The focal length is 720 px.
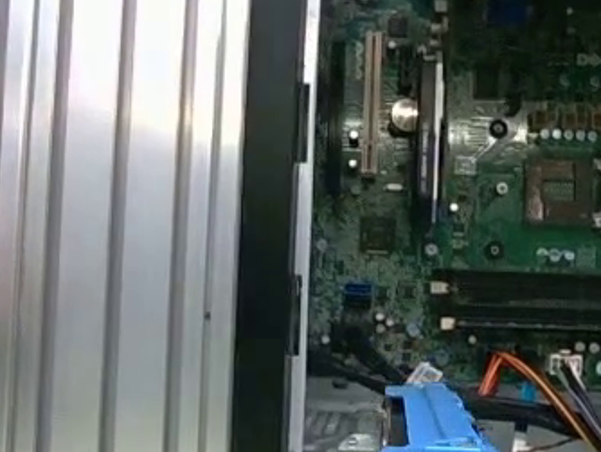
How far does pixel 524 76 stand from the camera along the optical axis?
43.5 cm

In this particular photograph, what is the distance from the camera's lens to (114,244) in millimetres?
470

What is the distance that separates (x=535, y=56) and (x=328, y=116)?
133 millimetres

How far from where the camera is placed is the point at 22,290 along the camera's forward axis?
47.1 centimetres

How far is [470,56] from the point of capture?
441mm

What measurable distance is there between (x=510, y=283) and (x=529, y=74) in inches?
5.13

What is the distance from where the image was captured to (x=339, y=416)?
39.8 centimetres

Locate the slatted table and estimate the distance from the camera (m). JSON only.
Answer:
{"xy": [96, 301], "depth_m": 0.465}

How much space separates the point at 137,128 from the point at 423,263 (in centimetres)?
20.1

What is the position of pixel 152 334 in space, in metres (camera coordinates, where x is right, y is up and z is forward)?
(-0.092, -0.068, 0.459)

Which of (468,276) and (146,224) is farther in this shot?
(146,224)

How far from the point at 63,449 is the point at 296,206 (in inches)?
10.56

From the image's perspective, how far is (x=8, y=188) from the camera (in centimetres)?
48.0

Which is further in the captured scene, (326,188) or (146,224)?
(146,224)

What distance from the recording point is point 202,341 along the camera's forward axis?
454 mm

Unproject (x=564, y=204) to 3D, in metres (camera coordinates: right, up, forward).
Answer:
(0.160, 0.014, 0.420)

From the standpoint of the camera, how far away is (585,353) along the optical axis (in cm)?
40.3

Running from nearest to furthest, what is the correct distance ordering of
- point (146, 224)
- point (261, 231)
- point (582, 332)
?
1. point (261, 231)
2. point (582, 332)
3. point (146, 224)
